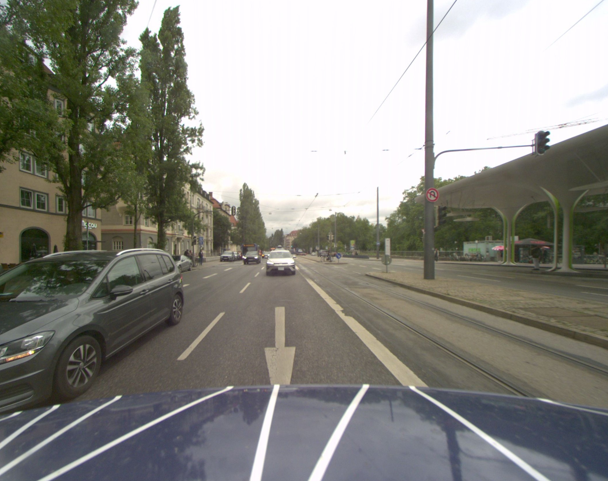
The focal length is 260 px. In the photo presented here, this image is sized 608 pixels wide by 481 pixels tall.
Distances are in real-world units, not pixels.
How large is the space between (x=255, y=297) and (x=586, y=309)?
28.1ft

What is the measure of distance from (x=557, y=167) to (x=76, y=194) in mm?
29033

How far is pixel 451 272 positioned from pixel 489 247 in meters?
22.8

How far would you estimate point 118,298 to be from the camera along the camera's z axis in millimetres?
3836

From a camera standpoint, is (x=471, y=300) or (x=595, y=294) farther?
(x=595, y=294)

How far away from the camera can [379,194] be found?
45.1 meters

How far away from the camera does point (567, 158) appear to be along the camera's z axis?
15.7m

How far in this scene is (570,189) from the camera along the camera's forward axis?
60.2 feet

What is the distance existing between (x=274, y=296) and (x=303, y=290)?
1740mm

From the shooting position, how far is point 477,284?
12178mm

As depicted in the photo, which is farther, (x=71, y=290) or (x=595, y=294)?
(x=595, y=294)

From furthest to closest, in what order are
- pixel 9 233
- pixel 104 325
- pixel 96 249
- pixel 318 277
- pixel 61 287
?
pixel 96 249 > pixel 9 233 > pixel 318 277 > pixel 61 287 > pixel 104 325

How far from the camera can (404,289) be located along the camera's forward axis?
10.5m

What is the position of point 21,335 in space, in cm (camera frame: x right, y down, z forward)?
(-280, 93, 227)

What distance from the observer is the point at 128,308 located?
11.6ft

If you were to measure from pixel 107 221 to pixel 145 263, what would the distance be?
41404 mm

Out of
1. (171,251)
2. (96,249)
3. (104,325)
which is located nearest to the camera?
(104,325)

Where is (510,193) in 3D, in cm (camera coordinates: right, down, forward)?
(1871, -423, 2674)

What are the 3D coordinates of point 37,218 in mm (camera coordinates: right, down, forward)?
(-22592, -1873, 20129)

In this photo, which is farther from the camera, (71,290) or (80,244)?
(80,244)

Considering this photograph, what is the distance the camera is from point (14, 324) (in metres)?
2.43

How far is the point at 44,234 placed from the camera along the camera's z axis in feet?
69.0

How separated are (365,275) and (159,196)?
24067mm
